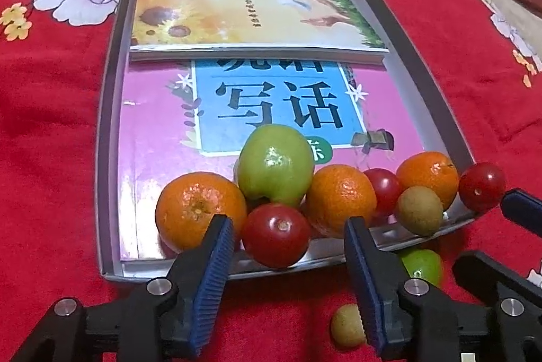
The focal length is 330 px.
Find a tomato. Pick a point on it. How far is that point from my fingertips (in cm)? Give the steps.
Where the fingertips would meet: pixel (291, 225), depth: about 13.1 cm
Tomato: pixel (276, 236), depth: about 12.4 cm
Forward = object depth - fingertip depth = 12.4 - 13.1 = -0.7 cm
Right of the fingertips: about -0.6 cm
Down from the fingertips: about 0.3 cm
Total distance = sqrt(forward^2 + right^2 + down^2) = sqrt((-0.7)^2 + (-0.6)^2 + 0.3^2) = 1.0 cm
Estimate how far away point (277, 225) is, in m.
0.125
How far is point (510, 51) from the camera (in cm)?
36.1
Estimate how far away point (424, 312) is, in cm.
6.5
